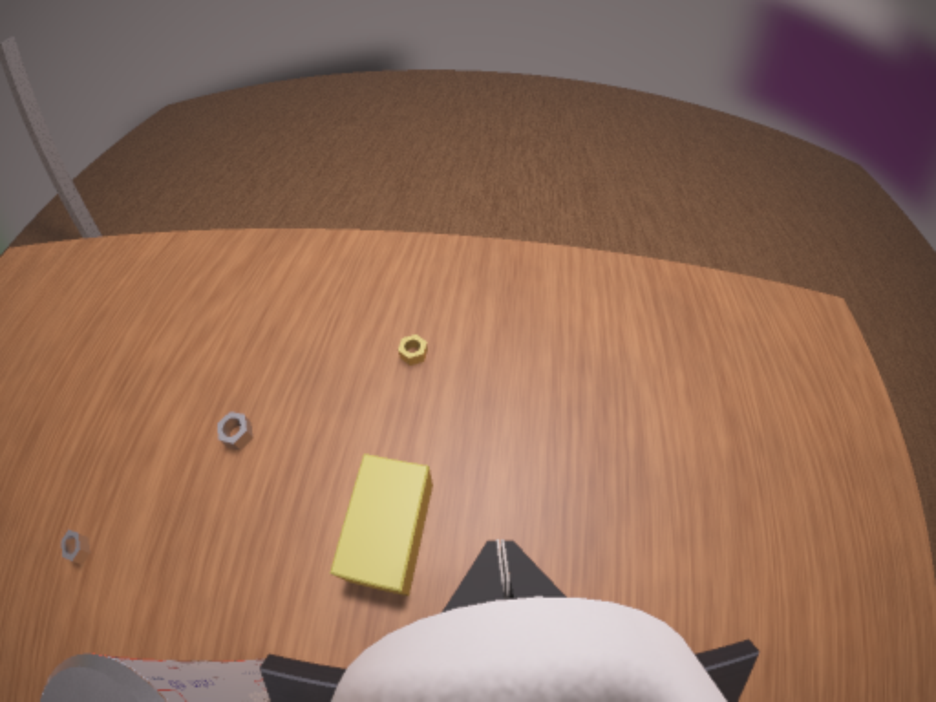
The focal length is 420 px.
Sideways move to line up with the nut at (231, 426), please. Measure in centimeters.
About 15.6 cm left.
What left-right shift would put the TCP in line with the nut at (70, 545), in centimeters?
Something like 26.5 cm left.
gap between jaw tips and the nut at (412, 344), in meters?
About 0.154 m from the nut at (412, 344).
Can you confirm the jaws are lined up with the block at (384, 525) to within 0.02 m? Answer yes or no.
No.
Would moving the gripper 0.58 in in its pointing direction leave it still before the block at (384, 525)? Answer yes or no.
Yes.
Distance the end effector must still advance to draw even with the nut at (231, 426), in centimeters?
Approx. 8.5 cm.
